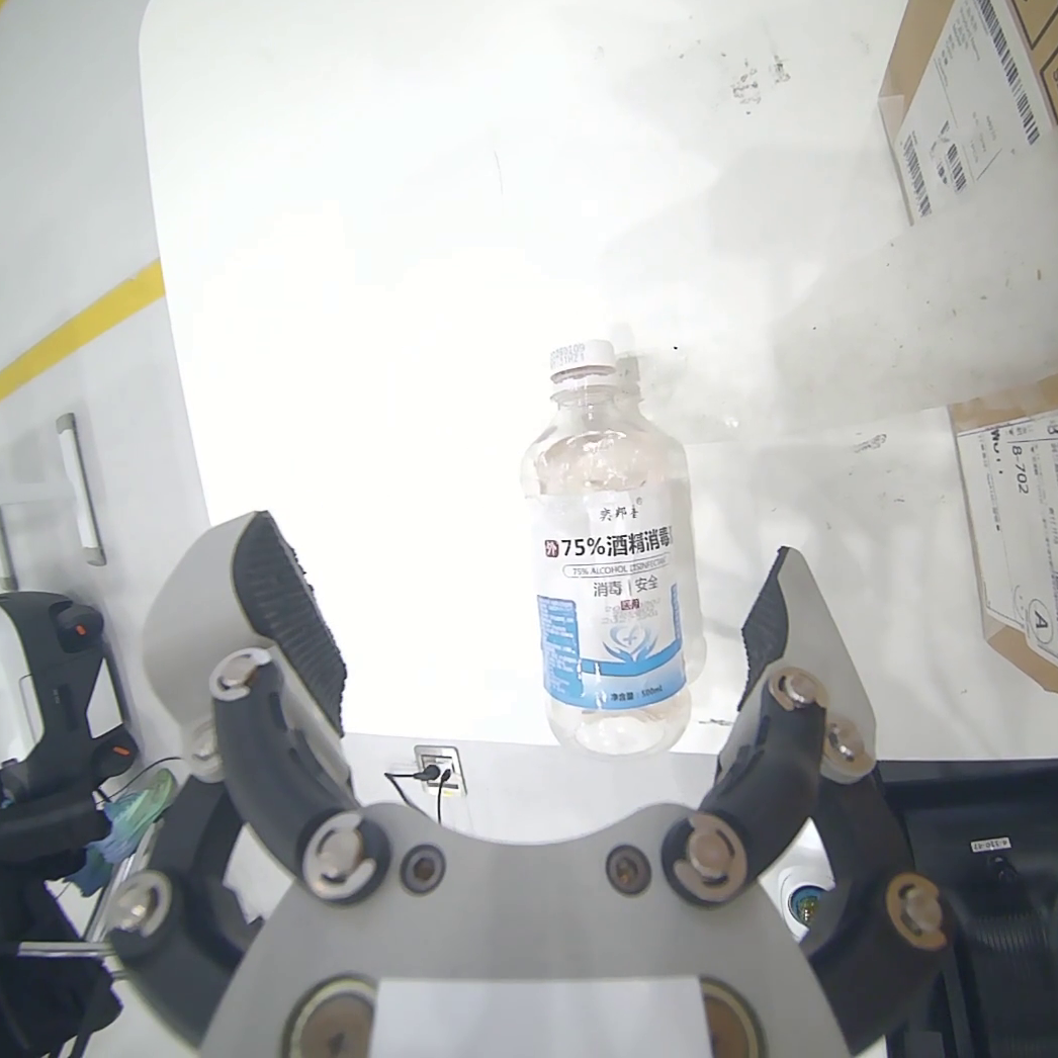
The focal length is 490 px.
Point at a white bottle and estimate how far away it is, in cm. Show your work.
Pixel: (623, 569)
Opposite edges: (592, 341), (630, 755)
Size in pixels = √((630 − 592)² + (755 − 341)²) = 416 px
True size ≈ 17.1 cm
Depth = focal length × true size / size in pixels = 490 × 17.1 / 416 = 20.1 cm
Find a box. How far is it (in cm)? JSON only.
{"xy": [1046, 473], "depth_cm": 13.1}
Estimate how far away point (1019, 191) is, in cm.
11.2
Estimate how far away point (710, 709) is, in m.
0.246
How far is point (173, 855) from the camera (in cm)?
7.1
